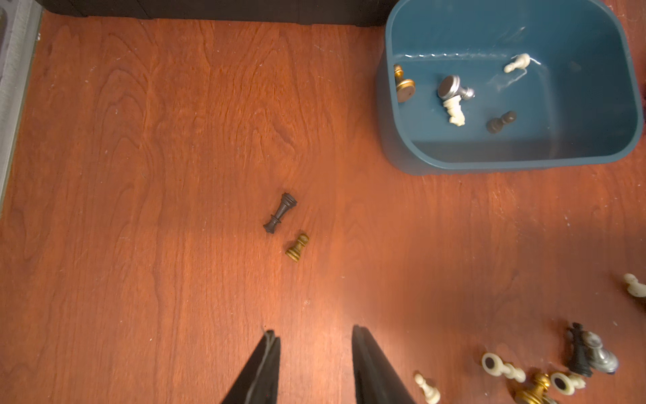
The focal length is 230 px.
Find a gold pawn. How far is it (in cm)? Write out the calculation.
Position in the image: (294, 251)
Edge pixels: (291, 257), (307, 236)
Apparent size = √((307 - 291)² + (257 - 236)²) = 26 px
Physical size ≈ 2.7 cm
Depth = focal length · physical size / apparent size = 230 · 2.7 / 26 = 23.9 cm
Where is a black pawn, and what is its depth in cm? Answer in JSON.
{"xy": [577, 365], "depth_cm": 23.8}
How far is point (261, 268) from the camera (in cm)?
23.8
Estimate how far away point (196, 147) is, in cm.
24.8
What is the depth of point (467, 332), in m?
0.250
